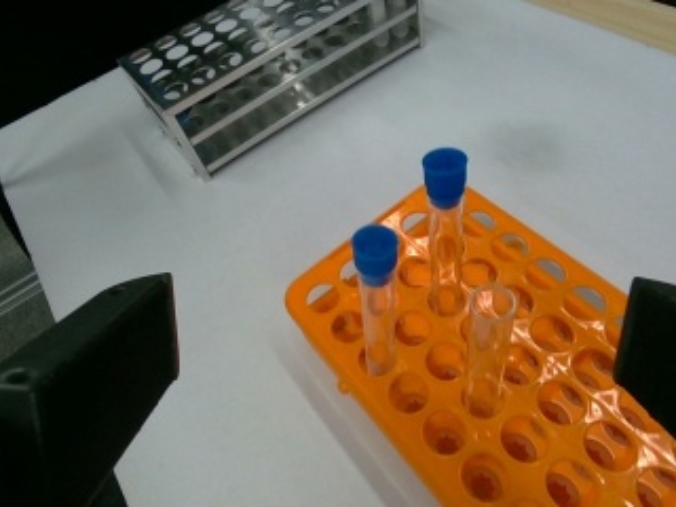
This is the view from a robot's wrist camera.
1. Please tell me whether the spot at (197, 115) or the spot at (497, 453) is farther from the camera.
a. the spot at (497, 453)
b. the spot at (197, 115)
b.
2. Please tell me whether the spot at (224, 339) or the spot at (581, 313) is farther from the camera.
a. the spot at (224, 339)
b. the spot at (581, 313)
a.
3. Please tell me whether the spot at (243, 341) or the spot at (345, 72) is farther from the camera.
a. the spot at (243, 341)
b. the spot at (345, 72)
b.
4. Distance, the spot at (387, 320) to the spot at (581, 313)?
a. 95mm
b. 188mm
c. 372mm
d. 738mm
a.
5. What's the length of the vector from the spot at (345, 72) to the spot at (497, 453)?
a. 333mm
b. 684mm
a.
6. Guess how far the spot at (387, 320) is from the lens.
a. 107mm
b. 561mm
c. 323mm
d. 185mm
d.
